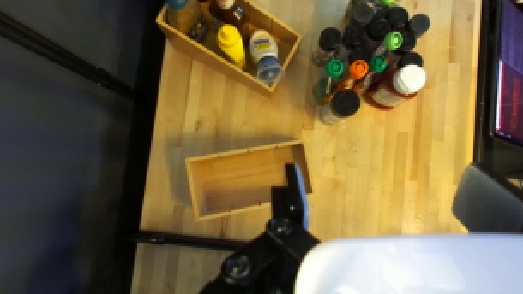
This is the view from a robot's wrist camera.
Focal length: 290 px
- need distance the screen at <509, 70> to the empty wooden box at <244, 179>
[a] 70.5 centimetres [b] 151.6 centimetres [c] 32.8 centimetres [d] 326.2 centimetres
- [a] 70.5 centimetres
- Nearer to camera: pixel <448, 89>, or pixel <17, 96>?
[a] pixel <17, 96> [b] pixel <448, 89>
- [a] pixel <17, 96>
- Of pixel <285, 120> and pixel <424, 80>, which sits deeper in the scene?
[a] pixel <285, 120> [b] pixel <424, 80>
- [a] pixel <285, 120>
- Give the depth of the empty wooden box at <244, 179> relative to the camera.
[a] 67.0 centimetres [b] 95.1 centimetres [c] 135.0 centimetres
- [a] 67.0 centimetres
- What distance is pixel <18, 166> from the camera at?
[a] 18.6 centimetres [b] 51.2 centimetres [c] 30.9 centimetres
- [b] 51.2 centimetres
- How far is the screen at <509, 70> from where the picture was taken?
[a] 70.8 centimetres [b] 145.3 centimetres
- [a] 70.8 centimetres
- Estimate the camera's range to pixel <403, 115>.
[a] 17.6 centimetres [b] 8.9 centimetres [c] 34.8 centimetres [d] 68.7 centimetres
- [d] 68.7 centimetres
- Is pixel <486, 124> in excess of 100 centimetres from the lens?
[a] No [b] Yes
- [a] No
